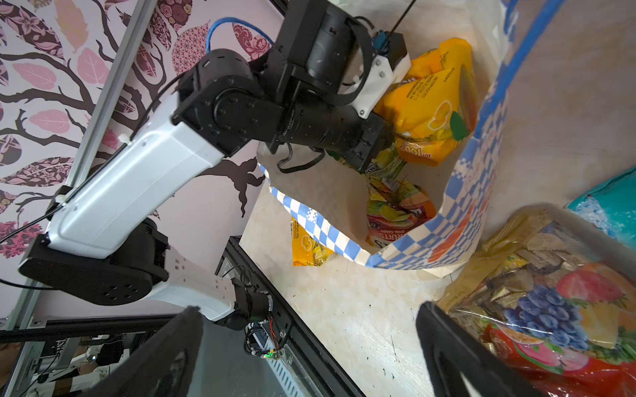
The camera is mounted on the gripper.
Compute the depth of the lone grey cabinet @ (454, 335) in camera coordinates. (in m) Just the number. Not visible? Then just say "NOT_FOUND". NOT_FOUND
Please compute the straight-line distance between the point at (400, 117) and the point at (180, 32). (in m) Just the number. 0.60
distance the blue-and-white checked paper bag @ (464, 219) and the point at (567, 279)
(in m) Just the number. Not visible? Then just say "NOT_FOUND". 0.15
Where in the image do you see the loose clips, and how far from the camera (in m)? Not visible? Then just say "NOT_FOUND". NOT_FOUND
The point at (202, 76) is how far from the camera, in m? Just the number. 0.19
